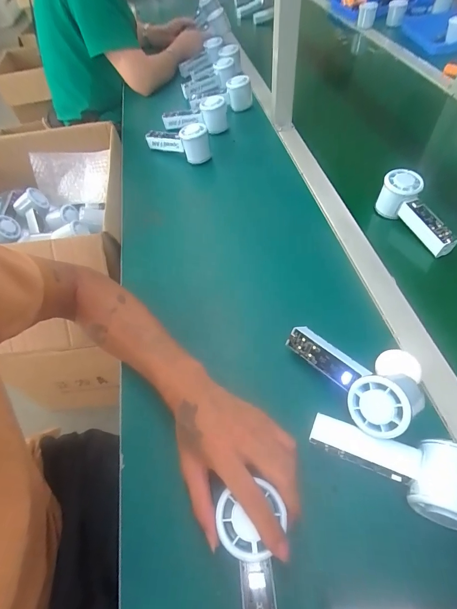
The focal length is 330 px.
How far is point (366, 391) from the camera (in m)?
0.32
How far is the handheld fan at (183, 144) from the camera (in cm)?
69.3
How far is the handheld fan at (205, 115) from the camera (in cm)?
75.7
